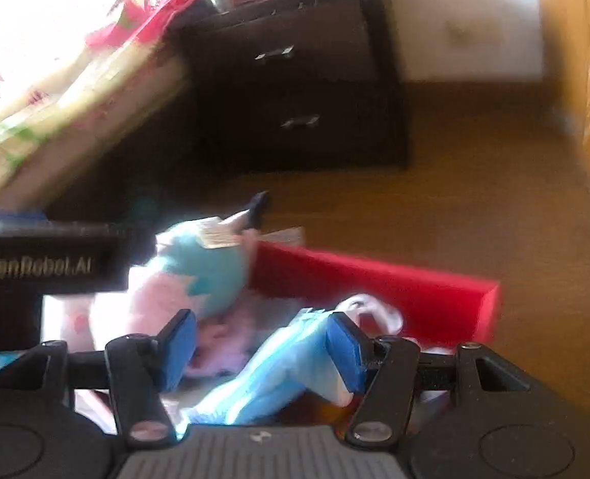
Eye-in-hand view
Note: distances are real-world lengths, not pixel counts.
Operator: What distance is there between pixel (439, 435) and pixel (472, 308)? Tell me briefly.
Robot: It comes to 17.9 centimetres.
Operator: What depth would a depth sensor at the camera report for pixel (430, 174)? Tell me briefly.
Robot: 85.4 centimetres.
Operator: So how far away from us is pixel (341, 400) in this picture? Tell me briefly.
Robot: 13.8 centimetres.
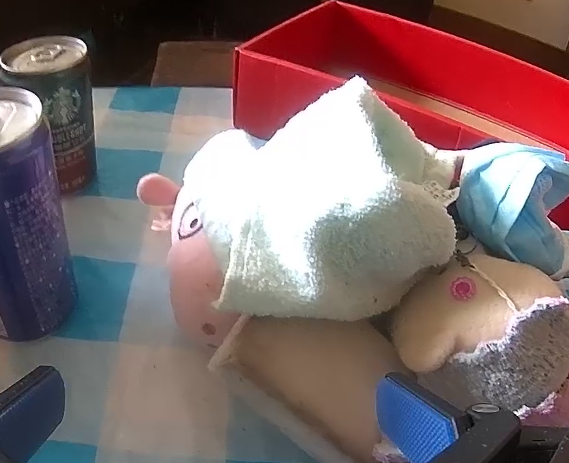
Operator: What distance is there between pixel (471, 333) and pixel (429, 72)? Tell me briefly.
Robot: It comes to 33.8 centimetres.
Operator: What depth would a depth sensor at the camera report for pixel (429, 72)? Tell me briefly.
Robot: 45.5 centimetres.
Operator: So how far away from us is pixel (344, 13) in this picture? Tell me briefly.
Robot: 46.0 centimetres.
